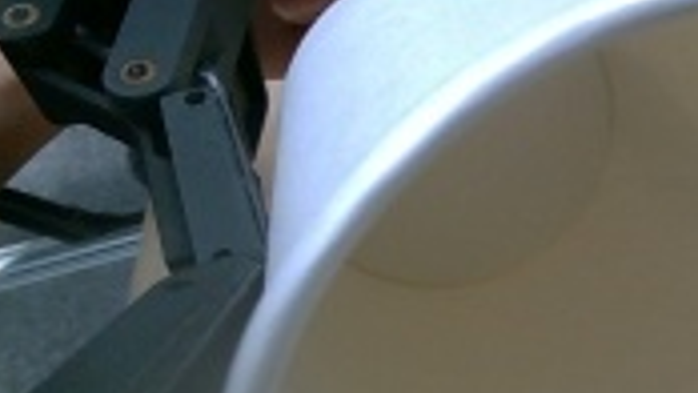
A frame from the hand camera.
1. Distance from camera: which is greater, point x=138, y=350 or point x=102, y=202?
I think point x=102, y=202.
2. How far away from the viewer does point x=18, y=34 sit? Report lengths in m.
0.137 m from the camera.
3. Is point x=118, y=246 further back in the scene than point x=226, y=206?
yep
4. Please estimate how far point x=114, y=6 lies from point x=18, y=34. Report lengths in m.
Just about 0.017 m.
